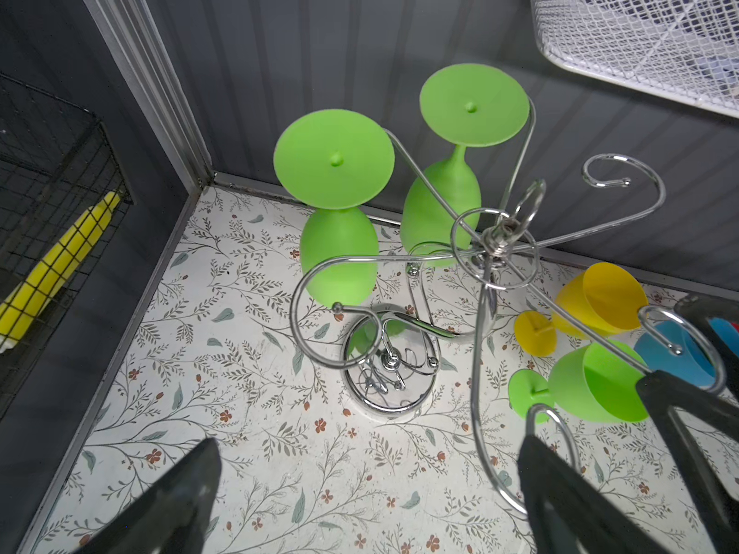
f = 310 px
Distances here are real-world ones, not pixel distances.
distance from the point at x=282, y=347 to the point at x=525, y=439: 416 mm.
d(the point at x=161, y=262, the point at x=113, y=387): 182 mm.
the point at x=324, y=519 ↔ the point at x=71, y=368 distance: 375 mm.
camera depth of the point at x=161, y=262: 501 mm.
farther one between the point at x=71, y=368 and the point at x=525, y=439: The point at x=71, y=368.
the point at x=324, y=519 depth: 390 mm.
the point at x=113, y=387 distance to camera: 415 mm.
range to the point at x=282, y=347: 465 mm.
